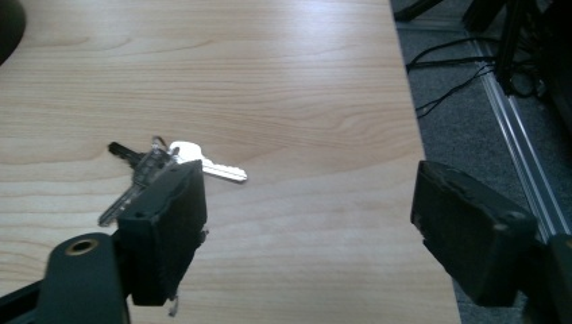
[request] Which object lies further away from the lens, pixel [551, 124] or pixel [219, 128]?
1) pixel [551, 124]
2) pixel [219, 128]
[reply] 1
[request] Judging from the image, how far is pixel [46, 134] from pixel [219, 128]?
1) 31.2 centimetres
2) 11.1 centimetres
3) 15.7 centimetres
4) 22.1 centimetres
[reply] 2
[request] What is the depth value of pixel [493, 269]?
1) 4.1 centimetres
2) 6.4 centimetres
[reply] 2
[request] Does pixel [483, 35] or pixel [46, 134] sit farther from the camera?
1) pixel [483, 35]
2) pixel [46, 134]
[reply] 1
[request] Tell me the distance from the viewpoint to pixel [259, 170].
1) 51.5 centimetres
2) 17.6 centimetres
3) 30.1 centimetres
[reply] 2
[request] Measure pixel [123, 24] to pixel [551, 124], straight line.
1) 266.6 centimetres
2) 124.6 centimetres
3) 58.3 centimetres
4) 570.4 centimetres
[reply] 2
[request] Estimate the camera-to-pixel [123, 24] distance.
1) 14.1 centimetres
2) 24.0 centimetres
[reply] 2
